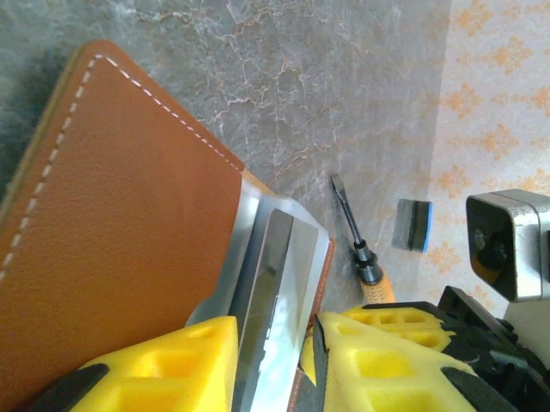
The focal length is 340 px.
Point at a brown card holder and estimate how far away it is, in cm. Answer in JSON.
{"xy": [119, 209], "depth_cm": 6.9}
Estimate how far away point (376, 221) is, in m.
0.290
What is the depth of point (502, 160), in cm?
57.0
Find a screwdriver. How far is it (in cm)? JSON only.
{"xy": [376, 289], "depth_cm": 25.4}
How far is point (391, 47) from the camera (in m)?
0.263
